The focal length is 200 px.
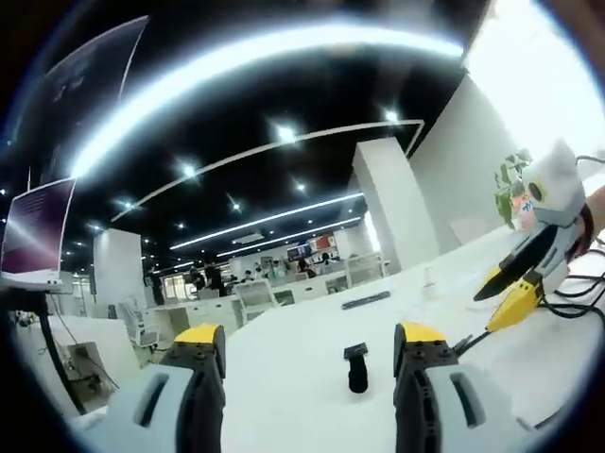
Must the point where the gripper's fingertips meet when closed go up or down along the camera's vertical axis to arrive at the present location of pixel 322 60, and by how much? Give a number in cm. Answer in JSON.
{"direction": "up", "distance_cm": 193.5}

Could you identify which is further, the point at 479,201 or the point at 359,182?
the point at 359,182

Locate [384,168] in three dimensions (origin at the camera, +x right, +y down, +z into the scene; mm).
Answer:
(1137, -941, 2799)

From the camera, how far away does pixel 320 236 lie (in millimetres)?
4874

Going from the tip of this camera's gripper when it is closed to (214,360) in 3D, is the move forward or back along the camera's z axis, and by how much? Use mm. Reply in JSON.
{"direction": "back", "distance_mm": 58}

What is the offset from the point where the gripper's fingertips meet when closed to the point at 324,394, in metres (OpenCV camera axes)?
(0.019, 0.129, 0.039)

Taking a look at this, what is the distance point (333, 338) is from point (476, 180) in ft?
9.874

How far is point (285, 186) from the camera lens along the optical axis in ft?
13.630

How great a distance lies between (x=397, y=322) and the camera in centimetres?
31.5

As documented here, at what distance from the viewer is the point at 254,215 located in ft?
16.129

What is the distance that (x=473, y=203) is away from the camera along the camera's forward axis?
2211 mm

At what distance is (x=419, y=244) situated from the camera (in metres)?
2.502

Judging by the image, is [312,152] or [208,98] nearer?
[208,98]

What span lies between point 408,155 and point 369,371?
438.8 centimetres

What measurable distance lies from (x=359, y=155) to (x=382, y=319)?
309.2 centimetres

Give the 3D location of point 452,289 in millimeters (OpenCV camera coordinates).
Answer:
(324, 135, 354)

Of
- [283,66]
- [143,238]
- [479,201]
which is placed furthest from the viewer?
[143,238]

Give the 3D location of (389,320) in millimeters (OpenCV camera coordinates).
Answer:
(157, 178, 340)

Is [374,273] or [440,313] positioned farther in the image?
[374,273]

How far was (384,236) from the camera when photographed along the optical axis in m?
2.848

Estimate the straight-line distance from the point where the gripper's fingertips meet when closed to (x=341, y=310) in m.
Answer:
0.480

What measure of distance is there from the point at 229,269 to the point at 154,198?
2.692m

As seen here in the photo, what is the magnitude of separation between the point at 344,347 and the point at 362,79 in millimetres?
2720

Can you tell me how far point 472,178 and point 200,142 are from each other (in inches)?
156.56

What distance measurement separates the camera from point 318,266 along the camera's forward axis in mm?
4699

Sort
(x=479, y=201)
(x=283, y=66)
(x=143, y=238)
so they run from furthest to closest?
(x=143, y=238)
(x=479, y=201)
(x=283, y=66)

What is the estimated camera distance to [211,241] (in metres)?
5.091
